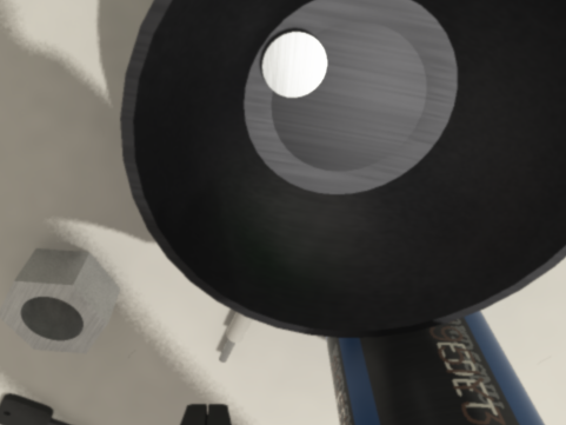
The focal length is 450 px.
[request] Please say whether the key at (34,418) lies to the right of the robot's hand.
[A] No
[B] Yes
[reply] A
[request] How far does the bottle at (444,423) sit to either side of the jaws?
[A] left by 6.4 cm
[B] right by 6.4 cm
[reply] B
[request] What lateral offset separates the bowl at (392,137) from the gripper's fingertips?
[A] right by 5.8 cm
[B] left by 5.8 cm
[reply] A
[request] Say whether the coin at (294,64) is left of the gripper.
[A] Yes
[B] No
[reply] B
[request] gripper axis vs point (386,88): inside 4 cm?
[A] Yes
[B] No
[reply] B
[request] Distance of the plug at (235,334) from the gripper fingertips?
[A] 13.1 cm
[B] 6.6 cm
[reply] B
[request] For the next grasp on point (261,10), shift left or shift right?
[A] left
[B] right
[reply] B
